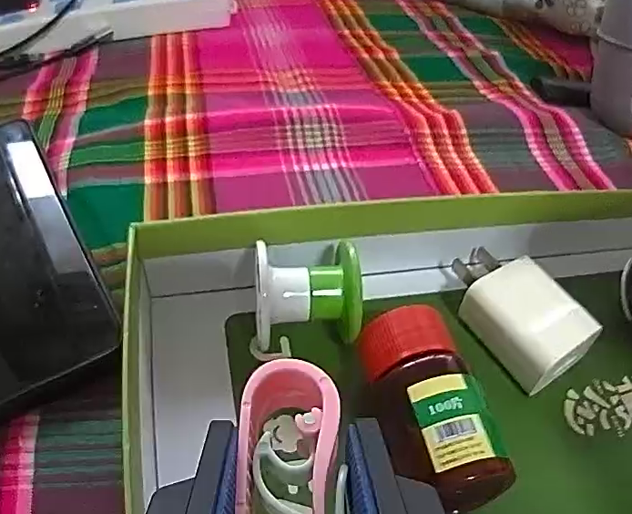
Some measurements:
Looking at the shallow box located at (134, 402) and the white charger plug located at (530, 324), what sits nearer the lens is the shallow box.
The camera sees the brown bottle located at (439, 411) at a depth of 5.3 inches.
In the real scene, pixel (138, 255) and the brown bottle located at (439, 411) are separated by 4.1 inches, point to point.
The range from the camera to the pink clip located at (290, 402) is 4.9 inches.
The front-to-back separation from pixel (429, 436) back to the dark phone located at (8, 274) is 2.1 inches.
